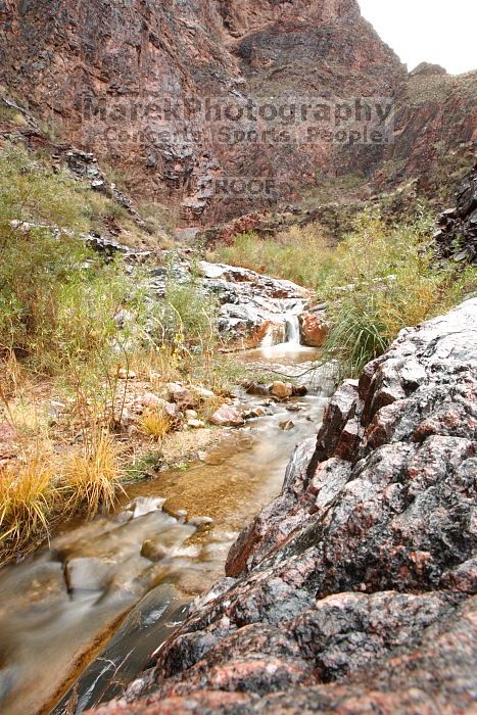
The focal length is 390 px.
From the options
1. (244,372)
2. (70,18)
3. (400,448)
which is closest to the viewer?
(400,448)

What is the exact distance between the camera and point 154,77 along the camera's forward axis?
22953 mm

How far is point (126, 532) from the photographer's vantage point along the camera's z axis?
7.44 ft

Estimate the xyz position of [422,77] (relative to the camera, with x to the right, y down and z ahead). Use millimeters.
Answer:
(15184, -23155, 32344)

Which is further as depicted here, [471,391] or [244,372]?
[244,372]

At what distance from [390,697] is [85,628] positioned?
166 cm

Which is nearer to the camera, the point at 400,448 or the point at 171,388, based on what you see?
the point at 400,448

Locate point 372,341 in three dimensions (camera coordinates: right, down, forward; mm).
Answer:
(1379, -163, 4035)

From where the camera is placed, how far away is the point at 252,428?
3783mm

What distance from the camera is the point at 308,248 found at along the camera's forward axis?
52.7ft

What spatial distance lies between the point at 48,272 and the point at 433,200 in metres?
18.0

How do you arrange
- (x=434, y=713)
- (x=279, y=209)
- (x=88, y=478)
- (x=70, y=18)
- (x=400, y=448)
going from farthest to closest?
1. (x=279, y=209)
2. (x=70, y=18)
3. (x=88, y=478)
4. (x=400, y=448)
5. (x=434, y=713)

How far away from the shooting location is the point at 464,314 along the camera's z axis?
1.87 meters

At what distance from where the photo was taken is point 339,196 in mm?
28047

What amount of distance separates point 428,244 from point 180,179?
21.9 meters

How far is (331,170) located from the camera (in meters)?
30.7

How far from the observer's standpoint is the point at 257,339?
8.29 meters

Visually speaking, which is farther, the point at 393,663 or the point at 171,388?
the point at 171,388

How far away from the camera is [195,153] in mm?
24766

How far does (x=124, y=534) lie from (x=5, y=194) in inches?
164

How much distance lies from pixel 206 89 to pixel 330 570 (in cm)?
3259

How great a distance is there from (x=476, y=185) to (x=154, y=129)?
2050cm

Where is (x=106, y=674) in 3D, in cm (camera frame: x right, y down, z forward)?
(-42, 101, 124)
